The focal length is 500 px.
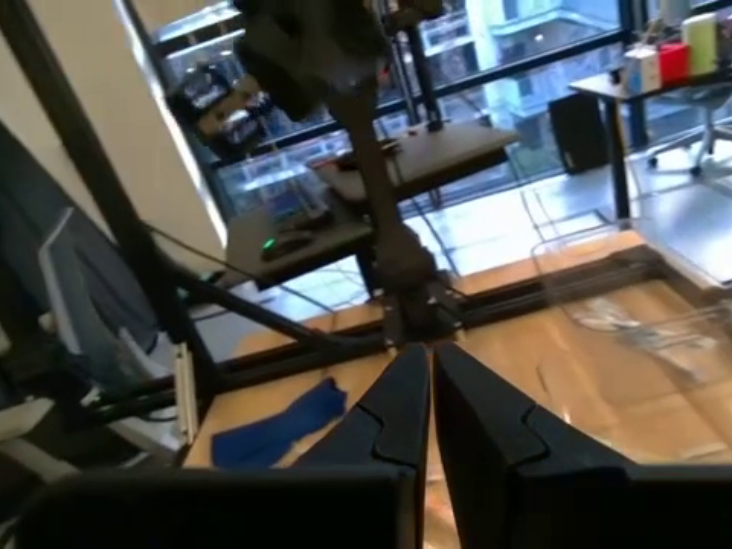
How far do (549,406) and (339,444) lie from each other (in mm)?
563

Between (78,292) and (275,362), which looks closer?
(275,362)

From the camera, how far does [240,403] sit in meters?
0.79

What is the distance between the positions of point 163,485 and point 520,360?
667 mm

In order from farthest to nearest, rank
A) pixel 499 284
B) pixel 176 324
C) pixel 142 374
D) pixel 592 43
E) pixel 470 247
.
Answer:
1. pixel 592 43
2. pixel 470 247
3. pixel 142 374
4. pixel 499 284
5. pixel 176 324

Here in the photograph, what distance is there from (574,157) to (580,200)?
465mm

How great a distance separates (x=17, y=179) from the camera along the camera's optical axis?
9.167 ft

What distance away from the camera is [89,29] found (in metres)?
3.19

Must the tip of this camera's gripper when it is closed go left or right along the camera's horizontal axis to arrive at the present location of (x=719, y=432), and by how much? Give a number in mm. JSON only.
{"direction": "right", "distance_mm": 326}

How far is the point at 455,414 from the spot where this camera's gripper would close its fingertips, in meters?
0.03

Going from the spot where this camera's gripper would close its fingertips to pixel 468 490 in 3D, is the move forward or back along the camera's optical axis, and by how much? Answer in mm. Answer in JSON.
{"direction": "back", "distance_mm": 33}

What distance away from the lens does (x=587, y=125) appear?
3360 mm

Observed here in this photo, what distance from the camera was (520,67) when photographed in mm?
3500

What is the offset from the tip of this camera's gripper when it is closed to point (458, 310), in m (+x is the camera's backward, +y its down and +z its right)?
(-0.671, 0.038, 0.131)

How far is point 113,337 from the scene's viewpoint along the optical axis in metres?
1.50

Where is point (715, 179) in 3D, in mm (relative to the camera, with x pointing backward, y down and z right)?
(-2946, -593, 2177)

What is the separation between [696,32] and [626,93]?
0.34 meters

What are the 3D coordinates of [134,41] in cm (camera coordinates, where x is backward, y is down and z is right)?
(-328.1, -152.2, -150.9)

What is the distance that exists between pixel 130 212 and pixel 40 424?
0.77 m

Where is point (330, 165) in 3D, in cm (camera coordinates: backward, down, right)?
(-152.9, -33.6, -10.8)

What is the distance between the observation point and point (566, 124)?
11.133ft

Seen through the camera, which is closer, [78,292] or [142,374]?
[78,292]

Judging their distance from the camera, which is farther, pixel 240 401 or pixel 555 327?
pixel 240 401

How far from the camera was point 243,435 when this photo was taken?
683mm

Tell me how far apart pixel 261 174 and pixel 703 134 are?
3100 mm

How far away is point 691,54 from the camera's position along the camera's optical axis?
200.3cm

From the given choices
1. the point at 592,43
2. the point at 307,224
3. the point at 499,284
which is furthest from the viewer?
the point at 592,43
